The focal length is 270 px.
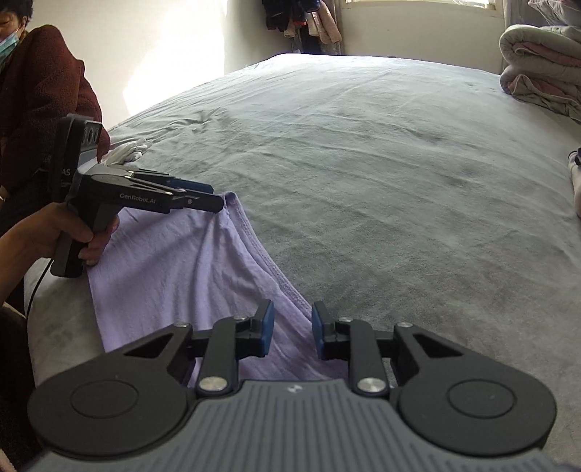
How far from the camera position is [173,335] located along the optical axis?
79mm

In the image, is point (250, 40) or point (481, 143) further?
point (250, 40)

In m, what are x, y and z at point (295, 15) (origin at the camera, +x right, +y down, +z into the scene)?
(0.037, -1.964, 1.822)

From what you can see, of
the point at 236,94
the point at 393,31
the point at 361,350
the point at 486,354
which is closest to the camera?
the point at 361,350

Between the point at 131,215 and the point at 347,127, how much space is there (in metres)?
0.36

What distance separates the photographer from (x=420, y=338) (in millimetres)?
78

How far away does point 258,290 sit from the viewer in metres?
0.20

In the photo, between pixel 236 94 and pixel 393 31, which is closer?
pixel 236 94

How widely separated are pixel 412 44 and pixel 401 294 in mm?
2519

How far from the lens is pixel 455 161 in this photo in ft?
0.98

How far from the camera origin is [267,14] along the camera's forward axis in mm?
1886

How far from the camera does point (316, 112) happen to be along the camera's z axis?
51.0cm

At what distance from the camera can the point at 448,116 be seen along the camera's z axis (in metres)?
0.42

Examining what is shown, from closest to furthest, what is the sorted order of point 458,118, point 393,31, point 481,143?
1. point 481,143
2. point 458,118
3. point 393,31

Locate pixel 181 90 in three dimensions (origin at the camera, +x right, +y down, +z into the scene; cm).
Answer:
(-85.0, -113.9, 177.8)

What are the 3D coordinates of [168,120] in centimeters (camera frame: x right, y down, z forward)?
(-39.8, -37.8, 76.3)

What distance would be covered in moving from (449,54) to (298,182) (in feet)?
7.70

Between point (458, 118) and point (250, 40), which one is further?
point (250, 40)

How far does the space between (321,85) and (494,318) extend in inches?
30.41

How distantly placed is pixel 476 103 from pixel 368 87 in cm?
29.6

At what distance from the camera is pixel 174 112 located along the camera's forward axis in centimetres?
84.0

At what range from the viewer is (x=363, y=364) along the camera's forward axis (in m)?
0.06

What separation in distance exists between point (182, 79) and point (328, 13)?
144.4 cm
